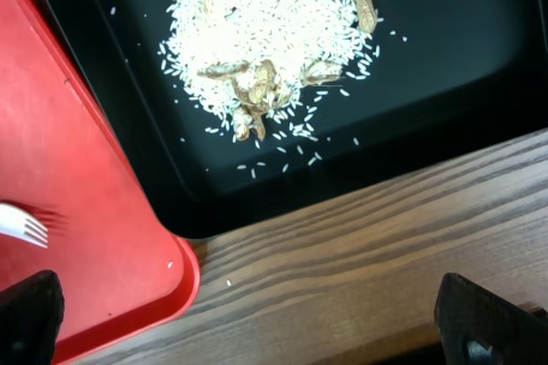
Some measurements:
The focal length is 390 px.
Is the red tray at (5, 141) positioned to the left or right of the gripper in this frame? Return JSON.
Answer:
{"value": "left"}
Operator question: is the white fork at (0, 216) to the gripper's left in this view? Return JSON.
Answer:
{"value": true}
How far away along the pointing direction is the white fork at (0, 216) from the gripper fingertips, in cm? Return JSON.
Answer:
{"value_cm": 16.8}
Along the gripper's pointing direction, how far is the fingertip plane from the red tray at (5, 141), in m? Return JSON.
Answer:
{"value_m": 0.179}
